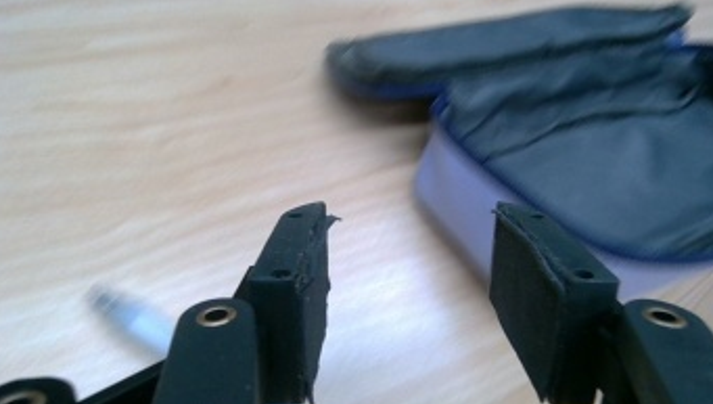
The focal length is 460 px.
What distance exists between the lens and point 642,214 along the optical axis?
19.9cm

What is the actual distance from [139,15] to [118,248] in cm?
19.9

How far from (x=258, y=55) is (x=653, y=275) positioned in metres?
0.243

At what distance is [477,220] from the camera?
0.169 metres

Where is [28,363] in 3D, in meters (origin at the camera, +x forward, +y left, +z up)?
(0.149, 0.108, -0.053)

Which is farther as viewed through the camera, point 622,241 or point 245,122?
point 245,122

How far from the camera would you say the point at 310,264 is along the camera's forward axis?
0.084 metres

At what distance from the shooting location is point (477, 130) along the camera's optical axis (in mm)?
227

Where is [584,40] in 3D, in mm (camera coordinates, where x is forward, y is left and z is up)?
(244, -124, 87)

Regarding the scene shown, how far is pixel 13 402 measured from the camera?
54 millimetres

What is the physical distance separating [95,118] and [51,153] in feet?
0.097

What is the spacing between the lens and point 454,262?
0.622 ft

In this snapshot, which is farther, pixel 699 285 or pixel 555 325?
pixel 699 285

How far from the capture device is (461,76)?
223 mm

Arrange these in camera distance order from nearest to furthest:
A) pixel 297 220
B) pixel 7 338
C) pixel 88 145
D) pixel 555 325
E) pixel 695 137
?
pixel 555 325 → pixel 297 220 → pixel 7 338 → pixel 88 145 → pixel 695 137

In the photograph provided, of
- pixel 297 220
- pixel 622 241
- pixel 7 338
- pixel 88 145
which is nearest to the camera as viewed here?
pixel 297 220

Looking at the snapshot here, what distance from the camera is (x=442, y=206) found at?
0.188 metres

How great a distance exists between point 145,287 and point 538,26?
0.883ft

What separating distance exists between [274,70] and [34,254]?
16.1cm

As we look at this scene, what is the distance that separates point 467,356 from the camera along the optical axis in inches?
6.37

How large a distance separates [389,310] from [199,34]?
22.8 cm

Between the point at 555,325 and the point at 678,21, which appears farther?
the point at 678,21

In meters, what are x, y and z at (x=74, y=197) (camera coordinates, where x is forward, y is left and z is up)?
(0.198, 0.122, 0.002)
